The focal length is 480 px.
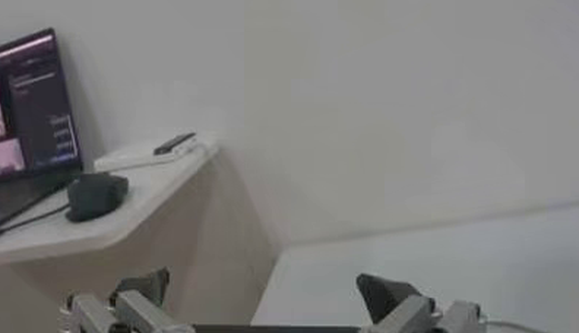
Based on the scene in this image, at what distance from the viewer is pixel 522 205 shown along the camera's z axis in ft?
2.36

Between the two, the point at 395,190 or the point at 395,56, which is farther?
the point at 395,190

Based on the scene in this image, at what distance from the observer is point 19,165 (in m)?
0.82

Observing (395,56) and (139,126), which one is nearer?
(395,56)

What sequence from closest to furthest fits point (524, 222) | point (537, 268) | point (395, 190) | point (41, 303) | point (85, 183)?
point (85, 183), point (537, 268), point (524, 222), point (395, 190), point (41, 303)

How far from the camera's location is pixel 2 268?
0.97 metres

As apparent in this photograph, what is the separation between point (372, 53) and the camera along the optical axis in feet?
2.29

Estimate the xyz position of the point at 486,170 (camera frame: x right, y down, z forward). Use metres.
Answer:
(0.280, 0.005, 0.715)

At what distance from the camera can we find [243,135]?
2.538 ft

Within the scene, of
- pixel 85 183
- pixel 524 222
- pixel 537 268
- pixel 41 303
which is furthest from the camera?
pixel 41 303

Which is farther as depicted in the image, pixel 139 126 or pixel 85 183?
pixel 139 126

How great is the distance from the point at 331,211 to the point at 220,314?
305mm

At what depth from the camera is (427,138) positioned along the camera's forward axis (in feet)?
2.36

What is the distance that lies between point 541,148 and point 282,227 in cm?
39.8

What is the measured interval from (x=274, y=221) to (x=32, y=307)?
59.2 cm

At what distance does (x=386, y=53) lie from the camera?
69.4 centimetres

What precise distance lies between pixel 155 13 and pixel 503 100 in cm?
52.7

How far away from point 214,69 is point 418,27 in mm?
307

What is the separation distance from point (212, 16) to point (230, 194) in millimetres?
290

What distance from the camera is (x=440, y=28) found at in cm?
67.0

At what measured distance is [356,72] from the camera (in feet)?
2.33

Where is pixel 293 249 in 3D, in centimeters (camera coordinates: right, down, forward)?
(0.4, 13.5, 79.6)

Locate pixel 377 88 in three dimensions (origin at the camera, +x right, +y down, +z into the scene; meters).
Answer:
(0.127, -0.114, 0.711)
